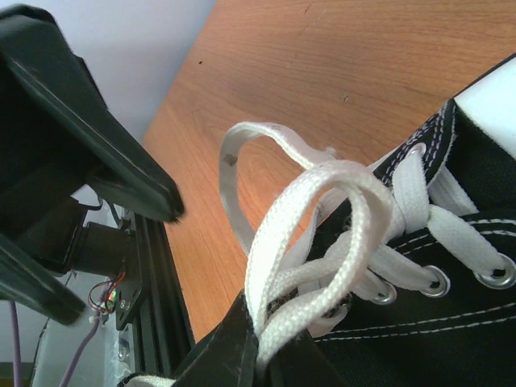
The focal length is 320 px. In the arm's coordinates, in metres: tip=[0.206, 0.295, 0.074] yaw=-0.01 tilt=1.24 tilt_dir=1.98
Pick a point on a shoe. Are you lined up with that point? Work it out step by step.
Shoe: at (398, 282)
Where the gripper would land, going straight down: (334, 322)
Error right in the picture ≈ 0.031 m
Error up in the picture ≈ 0.005 m
Picture right, in the arm's axes = (cos(yaw), sin(yaw)) = (cos(-0.01), sin(-0.01)) = (1.000, -0.010)
Picture up, in the arm's axes = (-sin(yaw), cos(yaw)) = (0.010, 1.000)
Move = error right × picture right + error up × picture up = 0.031 × (1.000, -0.010) + 0.005 × (0.010, 1.000) = (0.031, 0.005) m
Target = tip + move = (0.206, 0.295) + (0.031, 0.005) = (0.237, 0.300) m
Length of the move = √(0.031² + 0.005²) = 0.031 m
Lined up (within 0.02 m)? 0.031 ≥ 0.02, so no
